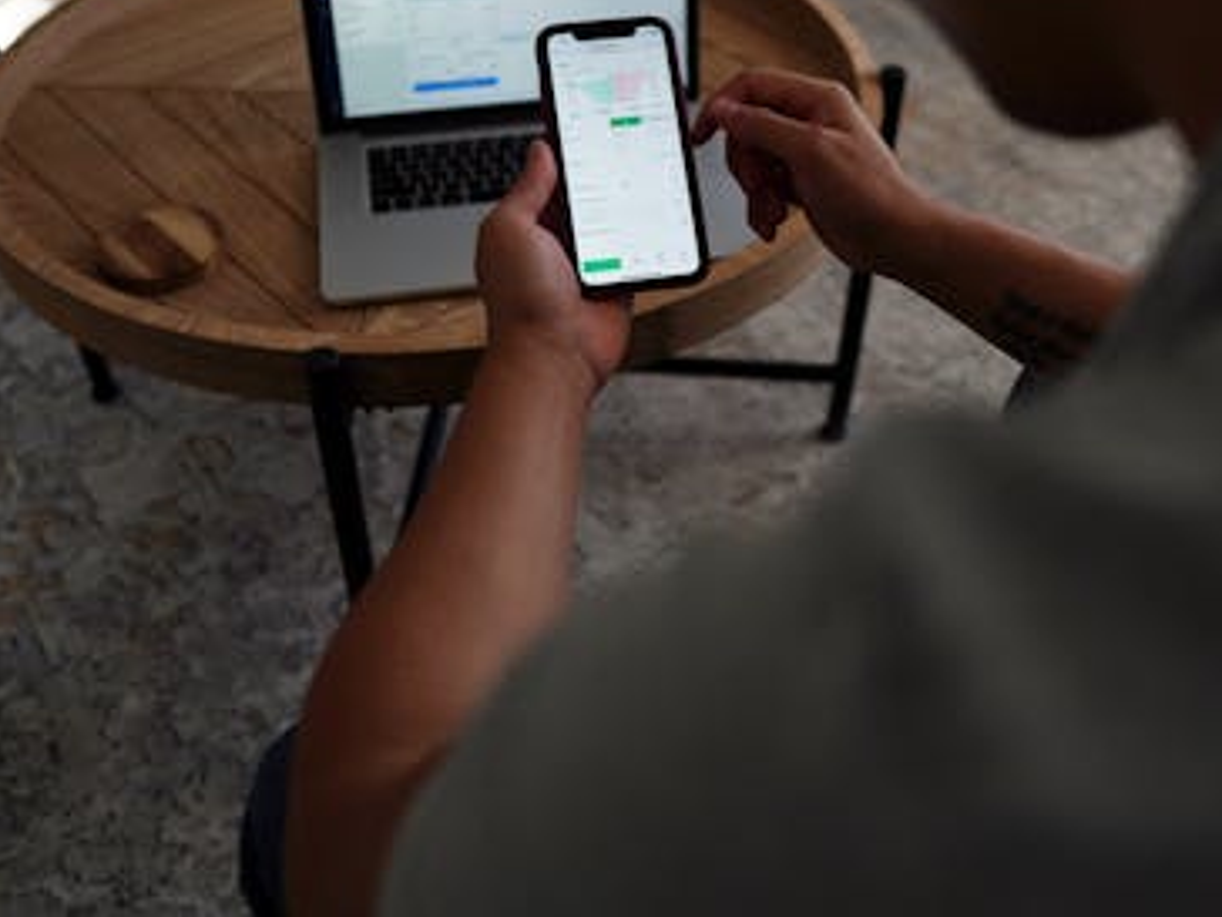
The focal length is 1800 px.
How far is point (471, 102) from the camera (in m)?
1.322
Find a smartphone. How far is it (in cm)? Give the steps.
Pixel: (622, 156)
Endpoints: (599, 25), (649, 287)
Span in the image = √((649 - 599)² + (287 - 25)²) = 267 px
Physical span ≈ 16.7 cm
Distance = focal length · physical span / span in the image = 1800 · 16.7 / 267 = 112.6 cm
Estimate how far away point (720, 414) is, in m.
1.620
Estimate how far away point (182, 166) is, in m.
1.329
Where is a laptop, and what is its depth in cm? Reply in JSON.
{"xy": [471, 35], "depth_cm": 129.6}
